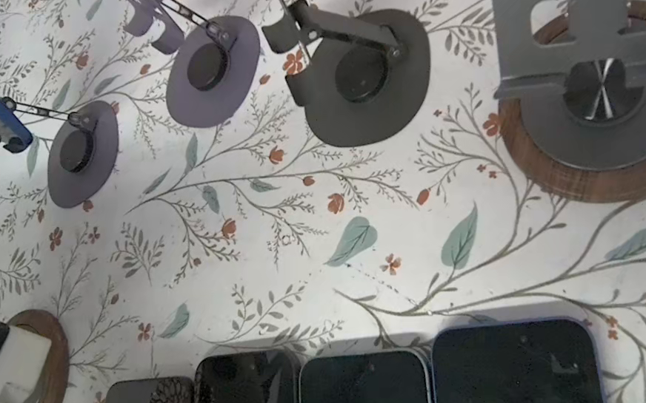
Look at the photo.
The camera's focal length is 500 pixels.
Which one is more in the foreground, the spot at pixel <174, 302> or the spot at pixel <429, 170>?
=> the spot at pixel <429, 170>
does the spot at pixel <50, 85> exceed 9 inches in distance from the camera
=> yes
depth of the spot at pixel <337, 349>
(in inches)
=> approximately 10.5 inches
Depth of the spot at pixel <487, 289> from the viewer? (in inches)
=> approximately 9.3 inches
From this vantage point, how far off is the spot at pixel <26, 289>? (in inches)
=> approximately 16.3 inches
Could you tell me how far apart the spot at pixel <429, 170> and the spot at pixel <26, 289> really are? (in inches)
=> approximately 13.4 inches
I need the actual distance from the spot at pixel <487, 289> to the spot at pixel <50, 85>, not the on-screen one. (in inches)
=> approximately 16.9 inches
